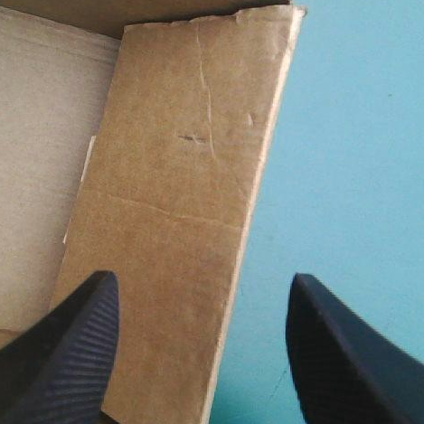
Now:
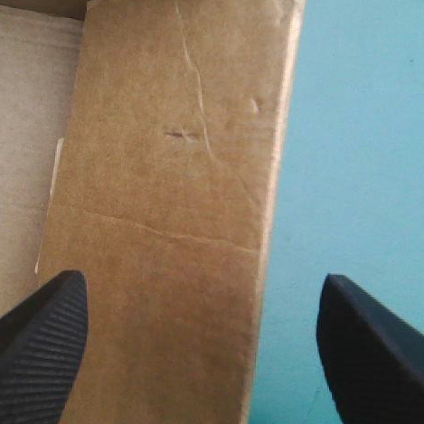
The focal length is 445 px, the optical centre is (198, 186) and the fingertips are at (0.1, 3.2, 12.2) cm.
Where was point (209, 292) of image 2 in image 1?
[202, 258]
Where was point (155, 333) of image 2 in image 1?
[158, 288]
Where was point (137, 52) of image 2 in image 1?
[163, 71]
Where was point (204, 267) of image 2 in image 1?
[200, 239]
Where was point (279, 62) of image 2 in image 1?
[271, 88]
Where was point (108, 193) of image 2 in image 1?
[129, 182]
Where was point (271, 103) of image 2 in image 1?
[262, 118]
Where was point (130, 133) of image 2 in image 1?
[151, 134]
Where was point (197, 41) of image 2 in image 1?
[211, 66]
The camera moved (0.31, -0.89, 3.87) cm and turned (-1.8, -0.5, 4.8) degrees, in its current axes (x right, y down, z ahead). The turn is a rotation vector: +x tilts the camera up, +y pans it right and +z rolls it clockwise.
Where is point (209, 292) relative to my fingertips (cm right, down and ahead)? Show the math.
Match in image 1: (202, 258)
Lens distortion: small
Without the rotation = (202, 258) rotated by (1.8, 0.5, -4.8) degrees = (211, 243)
Parallax in y = 243 - 292 = -49 px
Pixels from centre = 243 - 186 = 57 px
Depth = (focal length · move down - pixels from centre · move ahead) / parallax = (445 · (-0.89) - 57 · 3.87) / (-49) = (-396.05 - 220.59) / (-49) = -616.64 / (-49) = 12.6 cm
Right of the camera = (x - centre x) · depth / focal length = (209 - 198) · 12.6 / 445 = 0.3 cm
Down from the camera = (y - centre y) · depth / focal length = (292 - 186) · 12.6 / 445 = 3.0 cm
From the fingertips = (right, down, depth) - fingertips = (0.3, 3.0, 12.6) - (0.1, 3.2, 12.2) = (0.2, -0.2, 0.4) cm
Between the fingers? yes
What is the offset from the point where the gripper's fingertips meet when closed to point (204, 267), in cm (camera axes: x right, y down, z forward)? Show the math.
Match in image 1: (200, 239)
Lens distortion: small
Without the rotation = (200, 239) rotated by (1.8, 0.5, -4.8) degrees = (208, 224)
Parallax in y = 224 - 267 = -43 px
Pixels from centre = 224 - 186 = 38 px
Depth = (focal length · move down - pixels from centre · move ahead) / parallax = (445 · (-0.89) - 38 · 3.87) / (-43) = (-396.05 - 147.06) / (-43) = -543.11 / (-43) = 12.6 cm
Right of the camera = (x - centre x) · depth / focal length = (204 - 198) · 12.6 / 445 = 0.2 cm
Down from the camera = (y - centre y) · depth / focal length = (267 - 186) · 12.6 / 445 = 2.3 cm
From the fingertips = (right, down, depth) - fingertips = (0.2, 2.3, 12.6) - (0.1, 3.2, 12.2) = (0.1, -0.9, 0.4) cm
Between the fingers? maybe
